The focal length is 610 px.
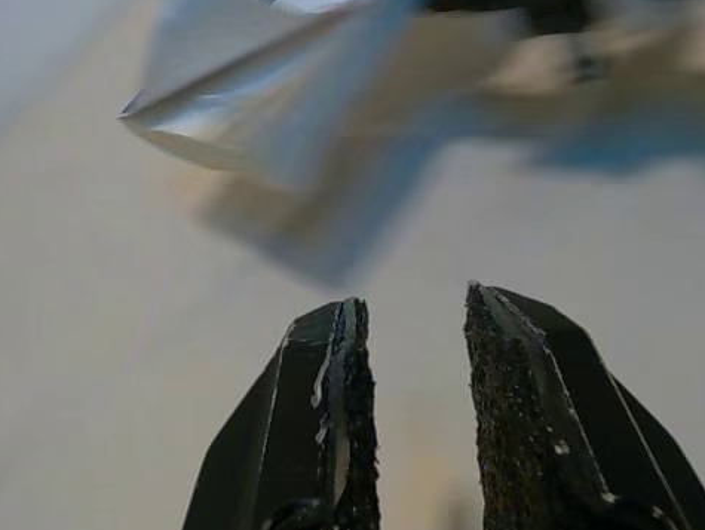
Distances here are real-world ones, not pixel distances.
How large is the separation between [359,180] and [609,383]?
21.3 centimetres

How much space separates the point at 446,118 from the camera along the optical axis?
0.265 meters

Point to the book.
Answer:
(279, 77)

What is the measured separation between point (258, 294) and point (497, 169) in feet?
0.370

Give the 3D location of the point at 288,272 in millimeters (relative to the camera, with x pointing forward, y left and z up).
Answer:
(264, 27, -3)

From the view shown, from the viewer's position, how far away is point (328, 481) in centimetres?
6.3

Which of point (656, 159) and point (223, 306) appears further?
point (223, 306)

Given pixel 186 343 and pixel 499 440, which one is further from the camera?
pixel 186 343

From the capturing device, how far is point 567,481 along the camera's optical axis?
62 millimetres

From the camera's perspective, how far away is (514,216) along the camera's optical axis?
0.213 meters

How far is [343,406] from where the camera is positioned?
72 millimetres

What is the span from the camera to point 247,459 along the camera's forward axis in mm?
66

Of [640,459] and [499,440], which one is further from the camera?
[499,440]

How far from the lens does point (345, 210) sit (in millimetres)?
269

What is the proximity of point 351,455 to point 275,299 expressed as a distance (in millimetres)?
192

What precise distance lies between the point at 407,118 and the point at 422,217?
64mm

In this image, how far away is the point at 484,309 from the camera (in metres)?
0.093

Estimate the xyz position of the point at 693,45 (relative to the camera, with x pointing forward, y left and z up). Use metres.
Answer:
(0.208, -0.118, 0.076)
